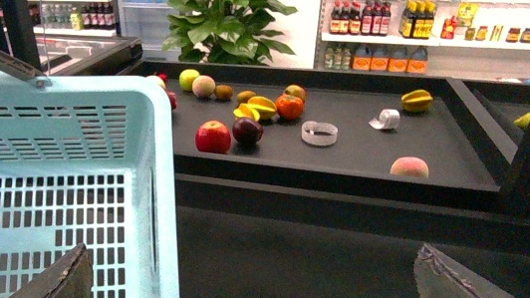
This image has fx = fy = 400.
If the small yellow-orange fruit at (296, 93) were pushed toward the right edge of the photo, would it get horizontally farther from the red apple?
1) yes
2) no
1
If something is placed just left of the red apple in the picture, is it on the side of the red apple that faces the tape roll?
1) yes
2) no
2
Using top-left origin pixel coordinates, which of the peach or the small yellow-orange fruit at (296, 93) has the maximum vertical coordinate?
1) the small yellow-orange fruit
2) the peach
2
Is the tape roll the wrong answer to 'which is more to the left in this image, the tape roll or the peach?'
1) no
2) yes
1
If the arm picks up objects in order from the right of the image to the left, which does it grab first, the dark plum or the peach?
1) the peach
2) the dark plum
1
